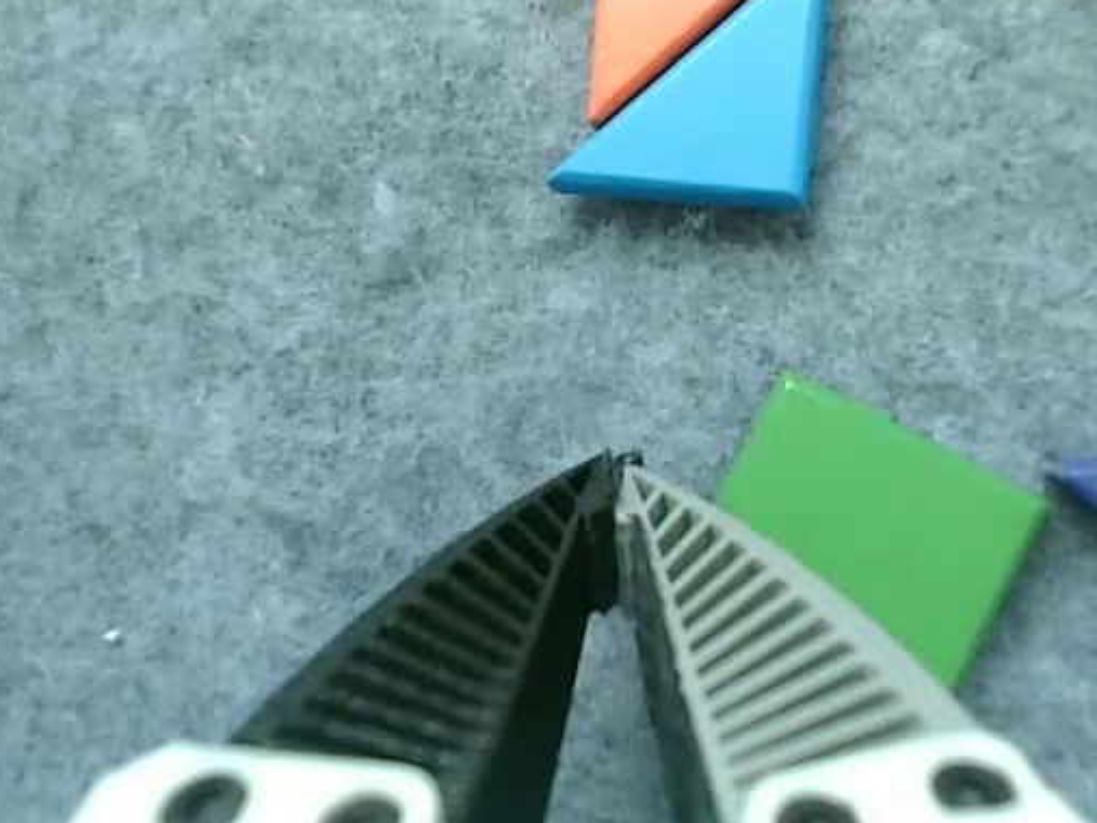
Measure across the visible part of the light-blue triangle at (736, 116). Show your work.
Real size: about 2.5 cm
Opposite edges: (684, 57), (809, 199)
Size in pixels = sqrt((809 - 684)^2 + (199 - 57)^2) = 189 px
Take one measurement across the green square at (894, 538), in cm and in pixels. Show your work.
Real size: about 3.5 cm
Opposite edges: (739, 458), (1002, 594)
Size in pixels = sqrt((1002 - 739)^2 + (594 - 458)^2) = 296 px
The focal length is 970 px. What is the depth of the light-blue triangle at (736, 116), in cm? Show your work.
Distance = focal length * real size / size in pixels = 970 * 2.5 / 189 = 12.8 cm
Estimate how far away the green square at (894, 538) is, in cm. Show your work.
Distance = focal length * real size / size in pixels = 970 * 3.5 / 296 = 11.5 cm
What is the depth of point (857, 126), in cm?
13.0
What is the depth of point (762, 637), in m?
0.093
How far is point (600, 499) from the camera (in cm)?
11.9
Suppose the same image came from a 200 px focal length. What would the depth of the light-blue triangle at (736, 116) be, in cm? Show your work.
Distance = focal length * real size / size in pixels = 200 * 2.5 / 189 = 2.6 cm
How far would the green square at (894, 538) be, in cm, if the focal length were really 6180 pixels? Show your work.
Distance = focal length * real size / size in pixels = 6180 * 3.5 / 296 = 73.1 cm
